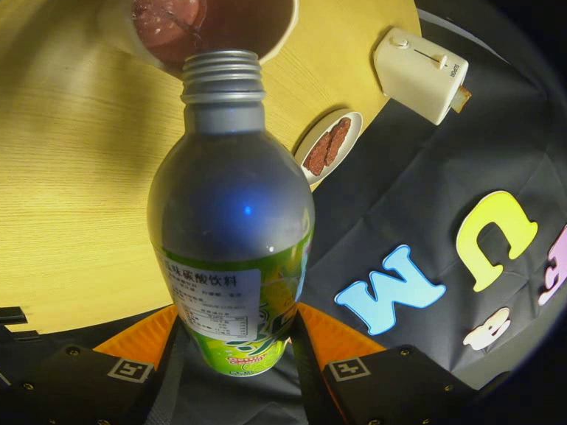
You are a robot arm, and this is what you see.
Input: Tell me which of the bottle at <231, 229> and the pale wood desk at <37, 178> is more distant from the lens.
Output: pale wood desk
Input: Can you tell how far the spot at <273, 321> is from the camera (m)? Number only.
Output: 0.099
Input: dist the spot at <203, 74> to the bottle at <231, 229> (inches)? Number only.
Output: 2.2
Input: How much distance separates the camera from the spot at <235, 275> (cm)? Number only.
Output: 7.5
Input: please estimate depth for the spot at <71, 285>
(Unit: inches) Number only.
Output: 11.1
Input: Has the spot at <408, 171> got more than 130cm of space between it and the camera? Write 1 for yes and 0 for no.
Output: 0
